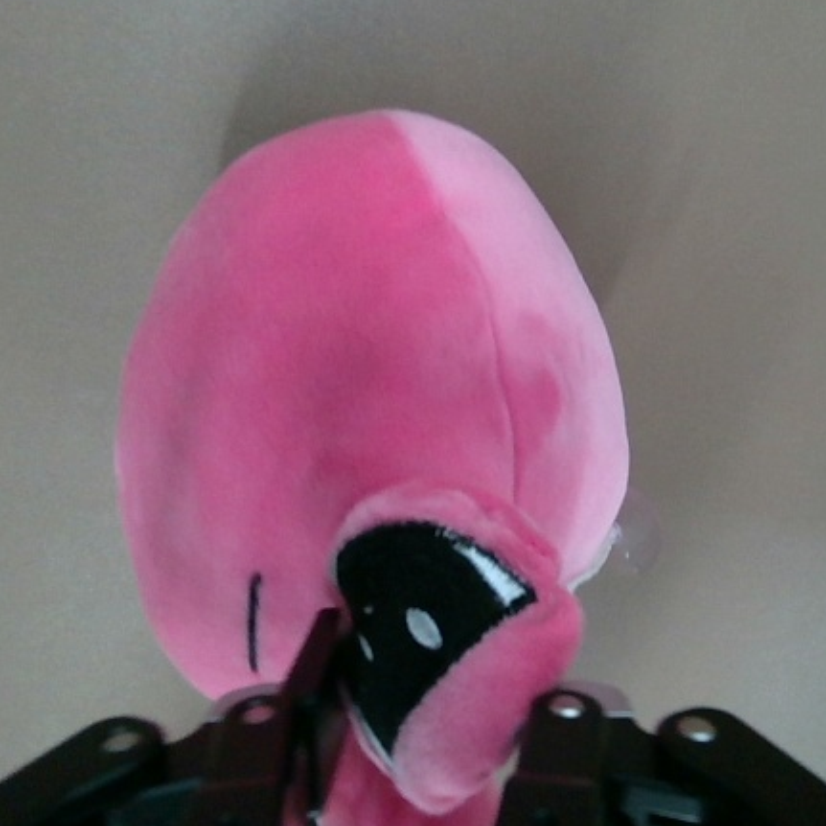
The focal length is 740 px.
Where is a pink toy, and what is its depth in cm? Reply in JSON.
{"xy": [370, 426], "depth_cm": 16.6}
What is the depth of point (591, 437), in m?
0.187
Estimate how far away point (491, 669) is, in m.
0.134
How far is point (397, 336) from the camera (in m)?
0.167
